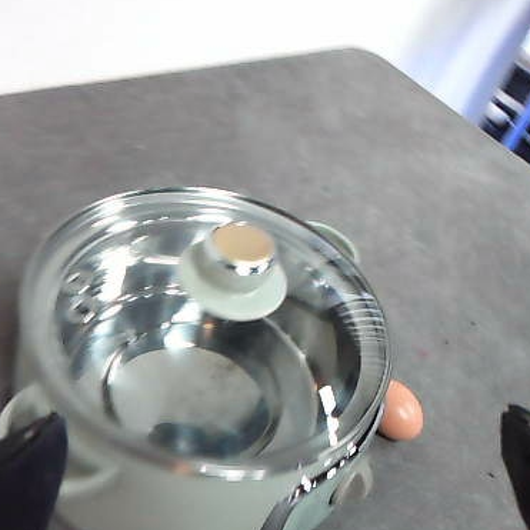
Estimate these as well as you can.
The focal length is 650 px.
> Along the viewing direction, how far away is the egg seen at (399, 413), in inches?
About 21.6 inches from the camera.
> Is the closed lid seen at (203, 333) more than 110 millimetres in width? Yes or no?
yes
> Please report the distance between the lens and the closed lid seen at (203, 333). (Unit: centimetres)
Its depth is about 53.0 centimetres.
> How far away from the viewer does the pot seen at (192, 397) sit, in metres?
The depth is 0.504 metres.
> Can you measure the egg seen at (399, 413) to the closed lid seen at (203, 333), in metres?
That's roughly 0.178 metres.
